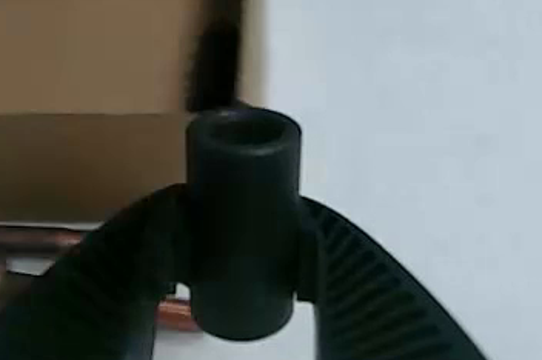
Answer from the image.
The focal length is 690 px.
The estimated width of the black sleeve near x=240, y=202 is 2.0 centimeters.
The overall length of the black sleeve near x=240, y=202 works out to 4.1 centimeters.
